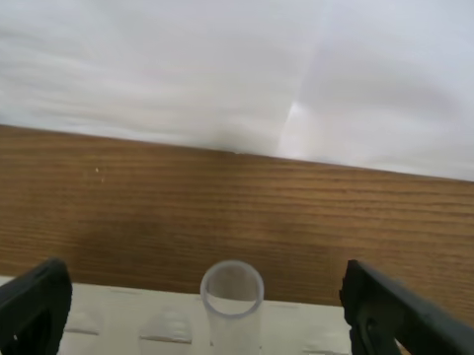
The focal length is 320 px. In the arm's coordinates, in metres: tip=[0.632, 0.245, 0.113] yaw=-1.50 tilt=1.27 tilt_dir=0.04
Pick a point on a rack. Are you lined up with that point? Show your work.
Rack: at (137, 320)
Going straight down, the gripper lands at: (203, 351)
Offset right in the picture ≈ -0.042 m
Offset up in the picture ≈ 0.015 m
Picture right, in the arm's axes = (cos(yaw), sin(yaw)) = (cos(-1.50), sin(-1.50)) = (0.071, -0.997)
Picture up, in the arm's axes = (-sin(yaw), cos(yaw)) = (0.997, 0.071)
Move = offset right × picture right + offset up × picture up = -0.042 × (0.071, -0.997) + 0.015 × (0.997, 0.071) = (0.012, 0.043) m
Target = tip + move = (0.632, 0.245) + (0.012, 0.043) = (0.644, 0.288) m
Distance to move = √(0.012² + 0.043²) = 0.045 m
Lined up (within 0.02 m)? 0.045 ≥ 0.02, so no
